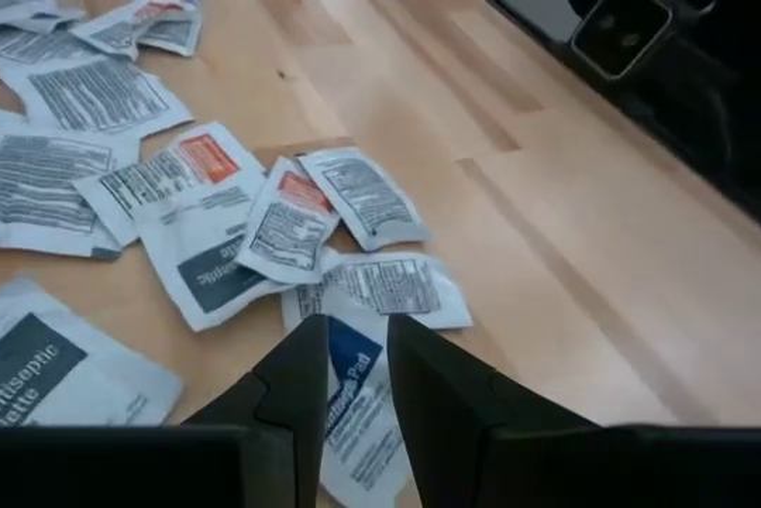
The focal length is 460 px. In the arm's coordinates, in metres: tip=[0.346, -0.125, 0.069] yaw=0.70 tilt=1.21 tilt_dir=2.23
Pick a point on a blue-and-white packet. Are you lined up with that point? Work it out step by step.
Blue-and-white packet: at (344, 395)
Spot straight below the gripper: (348, 389)
Offset right in the image ≈ -0.001 m
Offset up in the image ≈ -0.002 m
Image right, in the arm's axes = (cos(yaw), sin(yaw)) = (cos(0.70), sin(0.70)) = (0.765, 0.644)
Image up, in the arm's axes = (-sin(yaw), cos(yaw)) = (-0.644, 0.765)
Move = offset right × image right + offset up × image up = -0.001 × (0.765, 0.644) + (-0.002) × (-0.644, 0.765) = (0.001, -0.002) m
New position = tip + move = (0.346, -0.125) + (0.001, -0.002) = (0.347, -0.127) m
Distance to move = √(0.001² + (-0.002)²) = 0.002 m
Lined up (within 0.02 m)? 0.002 < 0.02, so yes
